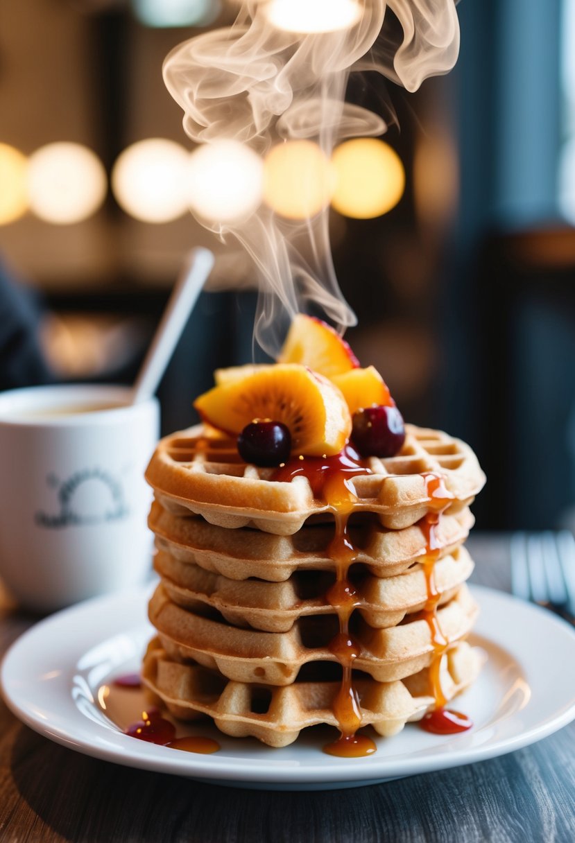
1. Estimate the real-world distance between the metal spoon in mug @ 172,321 and the stack of waffles @ 310,586.
About 22.5 centimeters apart.
2. how far away is the stack of waffles @ 310,586 from the camera in this shot
Depth: 53.0 centimeters.
3. How much distance lies between the top waffle @ 290,503 and the golden brown waffle @ 297,697, point to point?
About 7.4 centimeters, straight-line.
